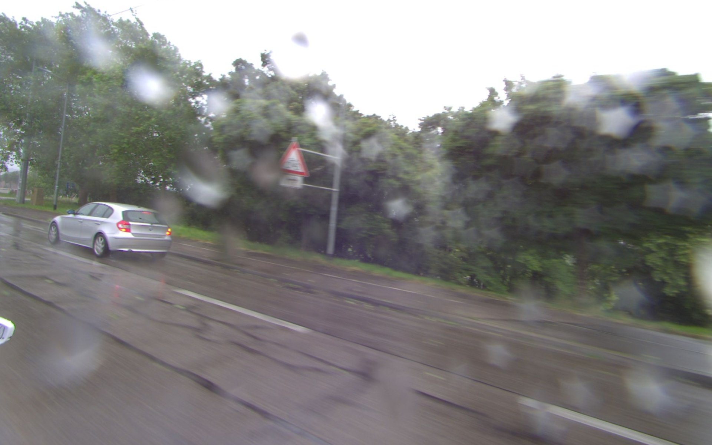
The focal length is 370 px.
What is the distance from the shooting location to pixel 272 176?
14.6 metres

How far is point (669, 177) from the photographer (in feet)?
25.4

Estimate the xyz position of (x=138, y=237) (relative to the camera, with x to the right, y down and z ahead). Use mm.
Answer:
(-5479, 133, 9159)

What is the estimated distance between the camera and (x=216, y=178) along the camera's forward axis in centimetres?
2040

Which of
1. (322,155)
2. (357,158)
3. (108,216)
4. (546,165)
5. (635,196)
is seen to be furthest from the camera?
(322,155)

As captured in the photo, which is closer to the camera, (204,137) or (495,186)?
(495,186)

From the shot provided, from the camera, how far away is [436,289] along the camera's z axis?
10.3 metres

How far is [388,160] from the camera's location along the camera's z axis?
13.5m

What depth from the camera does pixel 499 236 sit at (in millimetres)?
10856

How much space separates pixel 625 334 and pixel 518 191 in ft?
14.0

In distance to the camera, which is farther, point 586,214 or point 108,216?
point 108,216

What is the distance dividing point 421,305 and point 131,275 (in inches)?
281

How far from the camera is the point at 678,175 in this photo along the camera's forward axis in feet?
24.7

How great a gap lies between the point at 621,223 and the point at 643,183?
0.99 m

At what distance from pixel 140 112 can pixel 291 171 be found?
14.8m

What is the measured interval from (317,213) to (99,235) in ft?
23.8

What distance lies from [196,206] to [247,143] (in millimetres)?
10482

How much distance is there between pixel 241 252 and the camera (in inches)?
551

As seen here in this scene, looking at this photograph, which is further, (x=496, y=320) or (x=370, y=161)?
(x=370, y=161)

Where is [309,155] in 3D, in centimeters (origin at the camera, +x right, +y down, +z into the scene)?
(-170, -262, 1295)

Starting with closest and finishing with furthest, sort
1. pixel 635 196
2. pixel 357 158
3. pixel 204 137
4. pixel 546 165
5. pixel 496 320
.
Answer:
pixel 496 320, pixel 635 196, pixel 546 165, pixel 357 158, pixel 204 137

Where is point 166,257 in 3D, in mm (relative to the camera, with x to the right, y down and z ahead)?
(-5406, 677, 10352)

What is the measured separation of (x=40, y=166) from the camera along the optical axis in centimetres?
3212
